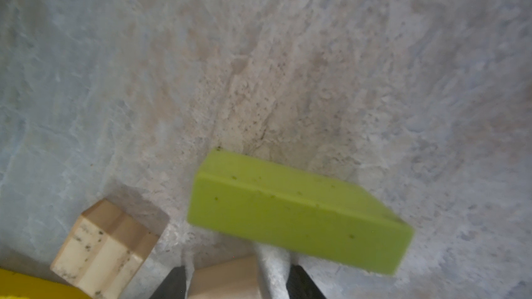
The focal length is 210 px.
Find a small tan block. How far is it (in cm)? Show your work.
Location: (109, 244)
Edges: (71, 229), (134, 273)
Size in the image = sqrt((134 - 71)**2 + (273 - 229)**2) = 77 px
Actual size ~ 2.9 cm
Depth = focal length * actual size / size in the image = 210 * 2.9 / 77 = 7.9 cm
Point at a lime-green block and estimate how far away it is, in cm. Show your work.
Location: (257, 200)
Edges: (194, 183), (410, 240)
Size in the image = sqrt((410 - 194)**2 + (240 - 183)**2) = 223 px
Actual size ~ 6.2 cm
Depth = focal length * actual size / size in the image = 210 * 6.2 / 223 = 5.8 cm
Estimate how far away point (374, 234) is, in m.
0.06
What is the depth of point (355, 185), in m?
0.08
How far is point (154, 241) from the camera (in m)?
0.09
